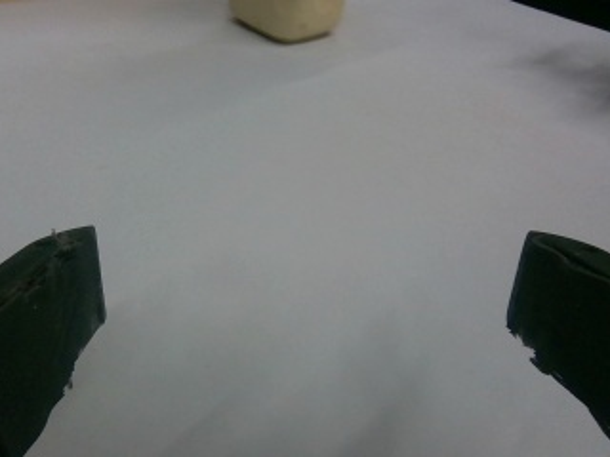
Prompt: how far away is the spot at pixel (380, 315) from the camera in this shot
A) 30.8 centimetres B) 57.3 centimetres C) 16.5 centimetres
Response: C

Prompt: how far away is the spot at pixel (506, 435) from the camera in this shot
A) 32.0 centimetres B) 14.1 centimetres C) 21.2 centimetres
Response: B

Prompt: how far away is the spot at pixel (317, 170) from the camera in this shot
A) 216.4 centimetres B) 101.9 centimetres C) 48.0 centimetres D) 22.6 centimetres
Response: D

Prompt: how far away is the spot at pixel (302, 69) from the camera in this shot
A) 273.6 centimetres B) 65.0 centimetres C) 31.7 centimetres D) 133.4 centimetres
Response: C

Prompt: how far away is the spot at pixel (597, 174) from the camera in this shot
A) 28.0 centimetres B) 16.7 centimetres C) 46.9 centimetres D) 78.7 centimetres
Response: A

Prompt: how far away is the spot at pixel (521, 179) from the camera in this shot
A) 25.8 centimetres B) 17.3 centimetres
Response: A

